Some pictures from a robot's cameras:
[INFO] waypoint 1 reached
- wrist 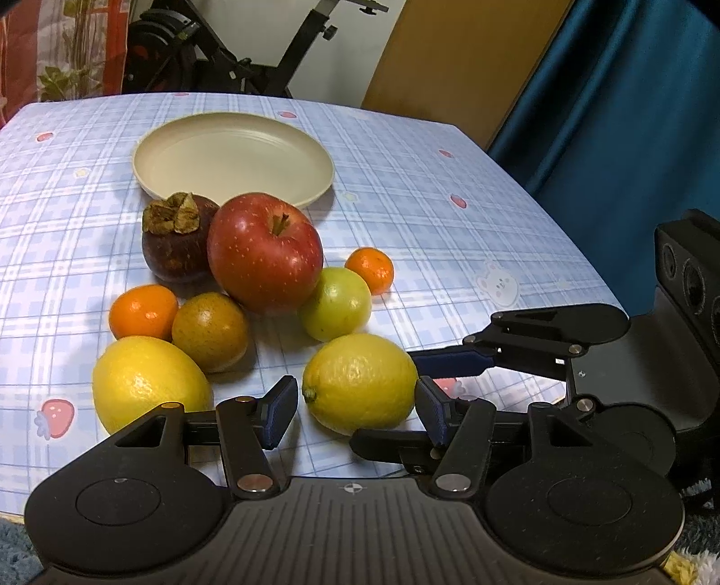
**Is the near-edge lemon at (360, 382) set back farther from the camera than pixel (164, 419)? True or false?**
True.

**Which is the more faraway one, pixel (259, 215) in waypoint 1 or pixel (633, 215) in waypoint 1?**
Pixel (633, 215) in waypoint 1.

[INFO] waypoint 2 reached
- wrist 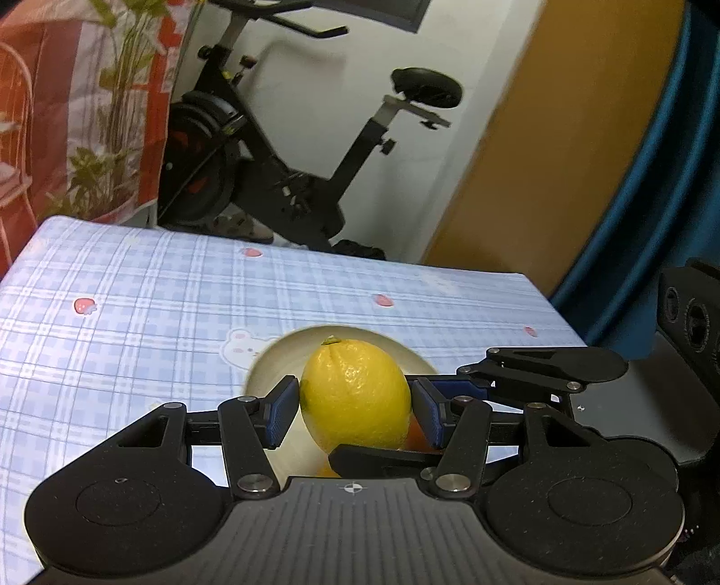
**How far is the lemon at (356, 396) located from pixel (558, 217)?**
63.1 cm.

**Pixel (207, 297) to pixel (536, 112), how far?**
60.8 cm.

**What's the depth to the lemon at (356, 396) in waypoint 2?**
13.5 cm.

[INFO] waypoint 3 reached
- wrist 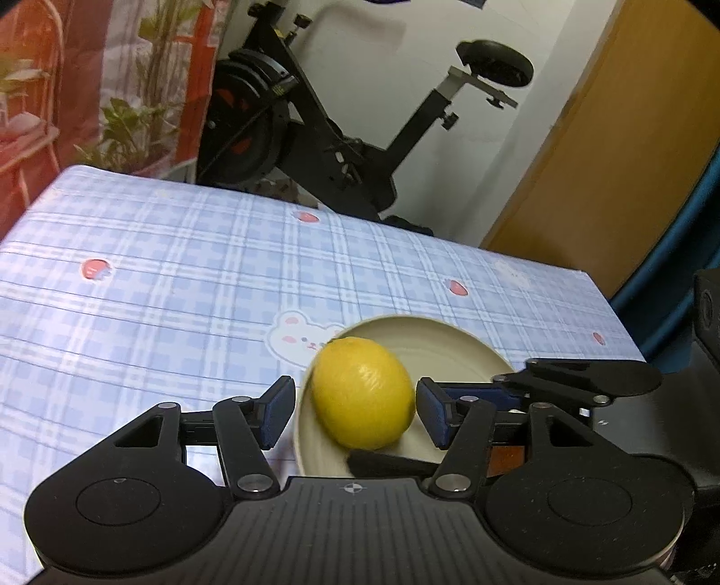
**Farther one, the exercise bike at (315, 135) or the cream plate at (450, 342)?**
The exercise bike.

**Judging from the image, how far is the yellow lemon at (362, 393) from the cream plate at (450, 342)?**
13.3 cm.

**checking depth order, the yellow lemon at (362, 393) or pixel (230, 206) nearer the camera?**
The yellow lemon at (362, 393).

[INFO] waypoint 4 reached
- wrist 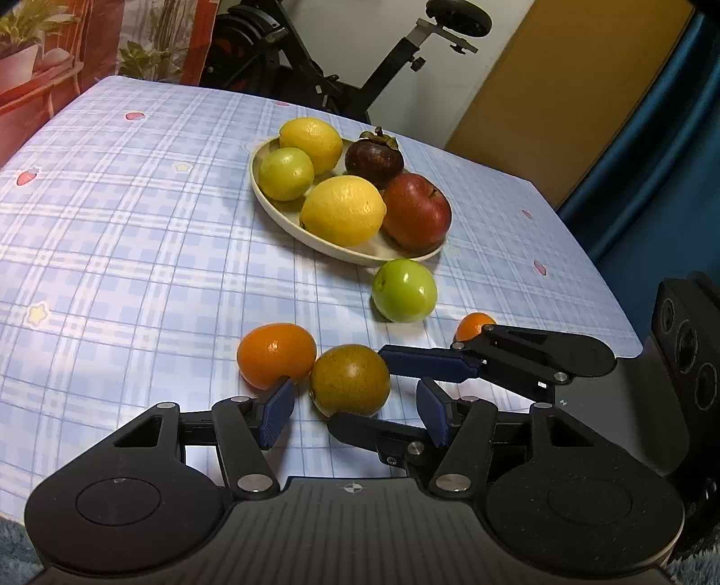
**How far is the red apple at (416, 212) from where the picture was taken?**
25.4 cm.

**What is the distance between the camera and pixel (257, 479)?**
6.2 cm.

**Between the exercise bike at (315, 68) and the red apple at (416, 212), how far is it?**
95.9 cm.

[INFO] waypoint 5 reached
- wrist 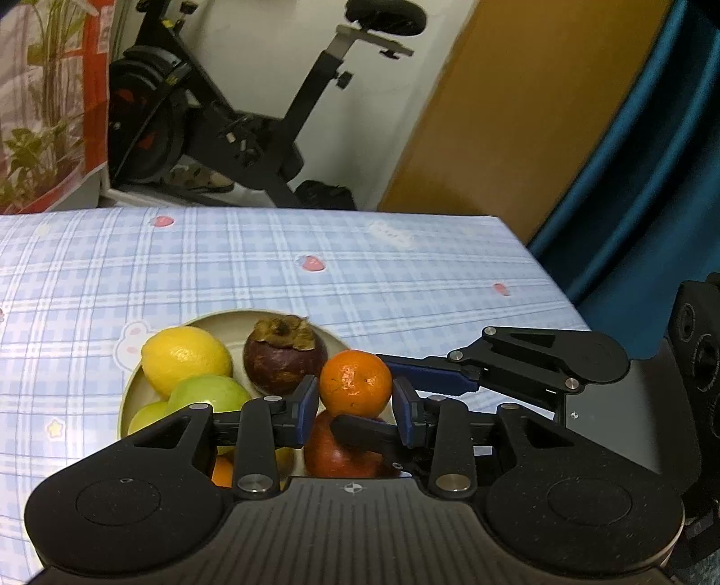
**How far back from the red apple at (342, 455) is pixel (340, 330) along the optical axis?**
12.8 cm.

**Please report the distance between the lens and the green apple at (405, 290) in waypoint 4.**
20.8 cm.

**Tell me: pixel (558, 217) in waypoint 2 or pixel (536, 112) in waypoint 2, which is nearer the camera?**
Pixel (536, 112) in waypoint 2.

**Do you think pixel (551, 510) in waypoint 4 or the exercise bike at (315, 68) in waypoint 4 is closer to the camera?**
Pixel (551, 510) in waypoint 4.

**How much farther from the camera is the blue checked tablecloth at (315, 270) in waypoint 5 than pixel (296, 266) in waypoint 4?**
10.0 cm.

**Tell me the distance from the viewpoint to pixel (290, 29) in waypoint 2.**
87.1 cm.

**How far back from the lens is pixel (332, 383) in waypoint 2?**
14.0 cm.

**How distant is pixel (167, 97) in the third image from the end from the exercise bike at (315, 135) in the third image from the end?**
45.1 cm.

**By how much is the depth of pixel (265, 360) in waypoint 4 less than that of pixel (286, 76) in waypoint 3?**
62.9 cm.

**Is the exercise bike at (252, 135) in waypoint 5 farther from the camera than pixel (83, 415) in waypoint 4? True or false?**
True.

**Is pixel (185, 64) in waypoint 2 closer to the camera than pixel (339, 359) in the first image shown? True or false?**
False.

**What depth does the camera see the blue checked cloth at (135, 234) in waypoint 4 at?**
18.8 cm.

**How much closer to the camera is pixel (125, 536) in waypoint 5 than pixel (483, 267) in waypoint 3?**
38.3 cm.

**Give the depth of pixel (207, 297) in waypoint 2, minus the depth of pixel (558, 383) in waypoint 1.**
5.4 cm.

